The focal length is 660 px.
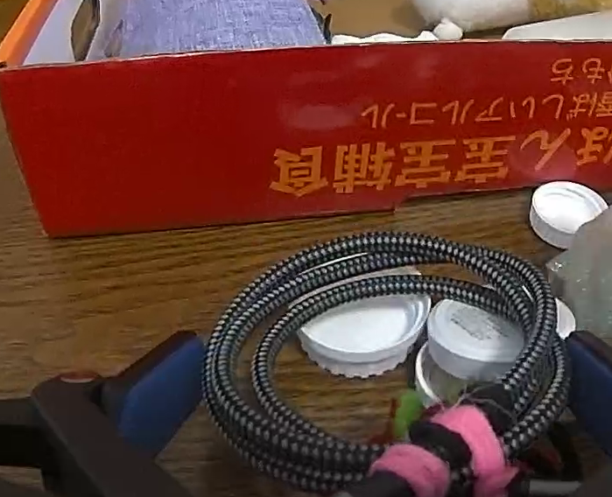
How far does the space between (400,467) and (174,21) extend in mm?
237

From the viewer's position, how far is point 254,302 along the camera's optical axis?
169mm

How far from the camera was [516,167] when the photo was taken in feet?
0.76

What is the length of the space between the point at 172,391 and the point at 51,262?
0.12m

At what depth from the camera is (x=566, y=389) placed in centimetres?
12.5

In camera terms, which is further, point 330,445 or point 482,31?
point 482,31

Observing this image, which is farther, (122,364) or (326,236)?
(326,236)

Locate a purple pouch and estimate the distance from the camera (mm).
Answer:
(214, 17), 270 mm

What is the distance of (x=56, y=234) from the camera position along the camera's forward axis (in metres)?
0.23

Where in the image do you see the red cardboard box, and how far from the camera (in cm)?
[302, 157], 21.6 cm

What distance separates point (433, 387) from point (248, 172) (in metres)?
0.10

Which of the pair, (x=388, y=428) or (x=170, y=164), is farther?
(x=170, y=164)

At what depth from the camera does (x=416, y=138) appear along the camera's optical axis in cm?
21.5

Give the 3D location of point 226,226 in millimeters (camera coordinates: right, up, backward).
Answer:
(-29, 8, -237)

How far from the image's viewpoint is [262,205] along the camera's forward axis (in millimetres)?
230

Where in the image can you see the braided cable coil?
[390,324]

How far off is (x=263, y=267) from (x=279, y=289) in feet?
0.16

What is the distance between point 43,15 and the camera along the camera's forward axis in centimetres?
22.3

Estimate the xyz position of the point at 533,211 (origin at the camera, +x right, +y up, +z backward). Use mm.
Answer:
(83, 13, -229)

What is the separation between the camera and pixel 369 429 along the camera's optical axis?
17.2 cm
